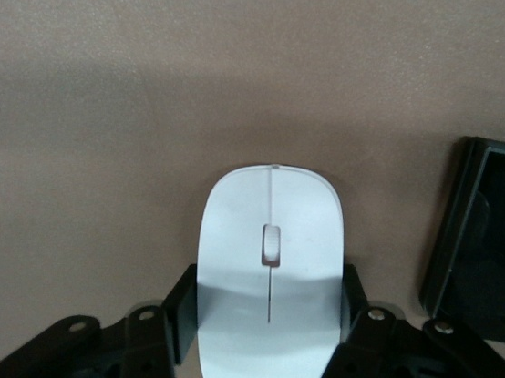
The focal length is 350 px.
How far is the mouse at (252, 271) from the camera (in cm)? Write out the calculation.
Actual size ≈ 5.5 cm
Opposite edges: (198, 271), (342, 271)
Size in pixels = 342 - 198 = 144 px
Depth = focal length · actual size / size in pixels = 350 · 5.5 / 144 = 13.4 cm
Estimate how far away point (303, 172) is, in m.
0.134
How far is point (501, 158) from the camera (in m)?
0.134
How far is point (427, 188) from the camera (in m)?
0.147
